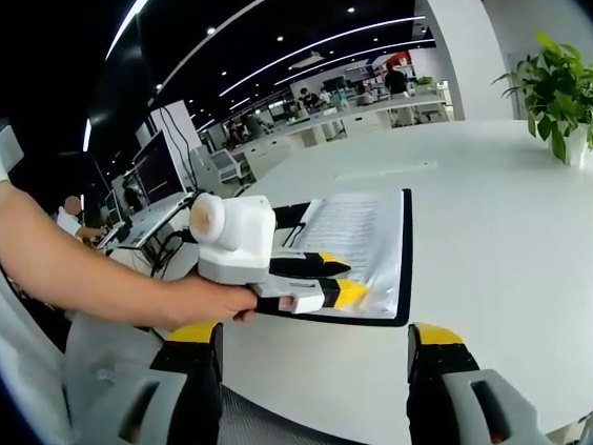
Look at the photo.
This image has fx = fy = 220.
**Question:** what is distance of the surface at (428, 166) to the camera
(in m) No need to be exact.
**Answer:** 0.48

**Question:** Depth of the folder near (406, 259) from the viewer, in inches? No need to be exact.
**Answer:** 11

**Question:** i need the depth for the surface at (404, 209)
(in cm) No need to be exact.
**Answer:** 37

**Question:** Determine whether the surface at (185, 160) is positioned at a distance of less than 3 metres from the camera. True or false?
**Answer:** false

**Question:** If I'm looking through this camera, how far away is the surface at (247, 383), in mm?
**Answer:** 201

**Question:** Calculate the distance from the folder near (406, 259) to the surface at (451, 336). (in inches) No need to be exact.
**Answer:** 9

